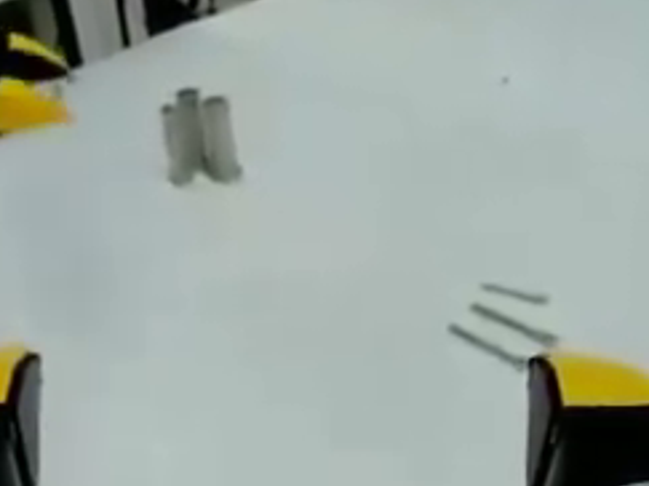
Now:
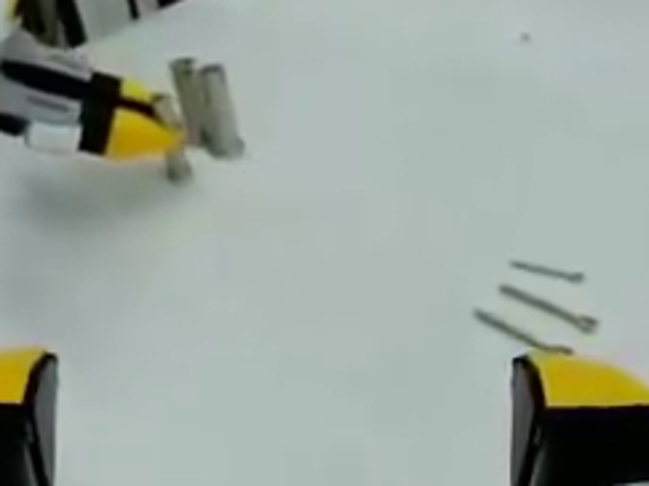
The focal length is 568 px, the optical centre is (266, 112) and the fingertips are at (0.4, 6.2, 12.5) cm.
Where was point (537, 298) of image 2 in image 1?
[506, 317]
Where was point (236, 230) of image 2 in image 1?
[229, 248]
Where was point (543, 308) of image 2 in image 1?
[511, 326]
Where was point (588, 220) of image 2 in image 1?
[556, 249]
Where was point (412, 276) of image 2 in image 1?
[394, 295]
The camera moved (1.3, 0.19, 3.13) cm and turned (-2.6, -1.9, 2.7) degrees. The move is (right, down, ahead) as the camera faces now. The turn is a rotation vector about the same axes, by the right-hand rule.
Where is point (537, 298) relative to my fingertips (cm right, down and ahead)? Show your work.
Same point in image 1: (506, 317)
Lens distortion: too large to triangulate
Estimated depth ~ 23.9 cm
Right of the camera ~ 13.0 cm
Down from the camera ~ 8.9 cm
Offset = (right, down, depth) - fingertips = (13.0, 8.9, 23.9) - (0.4, 6.2, 12.5) = (12.6, 2.7, 11.4) cm
Between the fingers? no
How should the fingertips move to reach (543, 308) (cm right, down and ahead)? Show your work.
Same point in image 1: (511, 326)
Lens distortion: too large to triangulate
Estimated depth ~ 23.3 cm
Right of the camera ~ 13.0 cm
Down from the camera ~ 9.2 cm
Offset = (right, down, depth) - fingertips = (13.0, 9.2, 23.3) - (0.4, 6.2, 12.5) = (12.6, 3.0, 10.8) cm
Between the fingers? no
